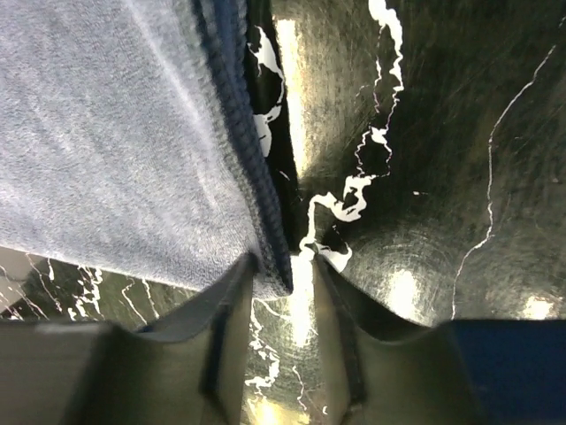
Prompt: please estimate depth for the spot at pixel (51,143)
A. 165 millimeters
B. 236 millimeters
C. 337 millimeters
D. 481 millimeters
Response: A

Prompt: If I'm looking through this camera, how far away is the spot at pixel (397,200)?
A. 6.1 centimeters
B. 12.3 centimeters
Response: B

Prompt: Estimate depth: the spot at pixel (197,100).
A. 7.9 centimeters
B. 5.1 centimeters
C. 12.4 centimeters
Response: C

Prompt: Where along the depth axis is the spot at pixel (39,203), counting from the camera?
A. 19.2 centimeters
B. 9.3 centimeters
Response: A

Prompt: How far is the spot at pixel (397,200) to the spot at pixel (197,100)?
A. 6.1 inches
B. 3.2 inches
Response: B

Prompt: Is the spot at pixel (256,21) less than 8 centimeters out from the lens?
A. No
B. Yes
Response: A

